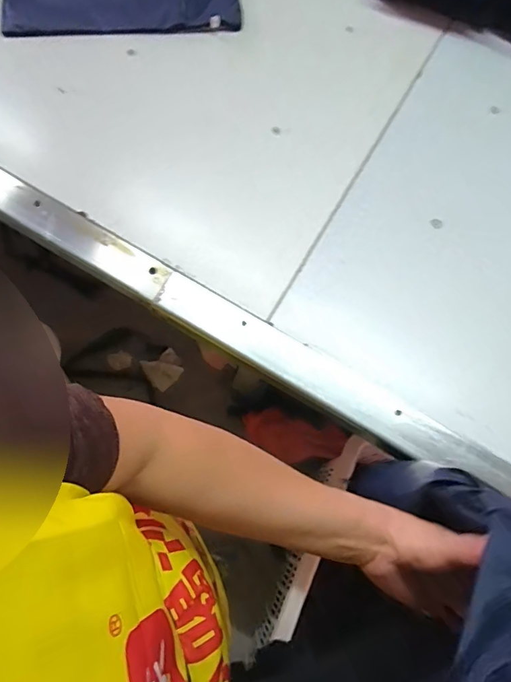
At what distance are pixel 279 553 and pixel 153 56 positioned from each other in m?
1.19

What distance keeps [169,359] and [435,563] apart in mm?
1029

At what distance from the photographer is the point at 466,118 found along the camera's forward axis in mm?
664

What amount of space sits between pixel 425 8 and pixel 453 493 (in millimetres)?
709

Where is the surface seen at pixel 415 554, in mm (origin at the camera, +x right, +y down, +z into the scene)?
(118, 164, 349)

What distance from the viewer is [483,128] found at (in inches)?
25.99

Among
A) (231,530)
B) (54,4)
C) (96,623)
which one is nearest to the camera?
(96,623)

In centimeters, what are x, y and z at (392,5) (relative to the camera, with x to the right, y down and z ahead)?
(20.0, -51.1, 71.1)

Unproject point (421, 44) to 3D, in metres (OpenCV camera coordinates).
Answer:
(0.240, -0.443, 0.701)

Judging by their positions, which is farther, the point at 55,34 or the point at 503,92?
the point at 503,92

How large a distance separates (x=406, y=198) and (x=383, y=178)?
0.04 metres

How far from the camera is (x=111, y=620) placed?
188mm

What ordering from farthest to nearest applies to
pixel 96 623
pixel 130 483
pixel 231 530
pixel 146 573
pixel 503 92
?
1. pixel 503 92
2. pixel 231 530
3. pixel 130 483
4. pixel 146 573
5. pixel 96 623

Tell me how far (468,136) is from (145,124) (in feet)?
1.71

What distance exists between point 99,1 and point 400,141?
1.531ft

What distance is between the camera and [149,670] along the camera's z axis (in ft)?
0.68

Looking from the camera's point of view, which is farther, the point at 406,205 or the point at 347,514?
the point at 406,205

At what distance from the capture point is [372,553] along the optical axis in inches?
14.30

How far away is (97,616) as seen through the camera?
182mm

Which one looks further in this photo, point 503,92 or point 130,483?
point 503,92

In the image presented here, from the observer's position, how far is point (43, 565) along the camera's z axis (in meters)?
0.17

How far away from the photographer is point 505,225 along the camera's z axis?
624 mm

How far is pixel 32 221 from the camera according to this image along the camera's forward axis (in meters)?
0.53
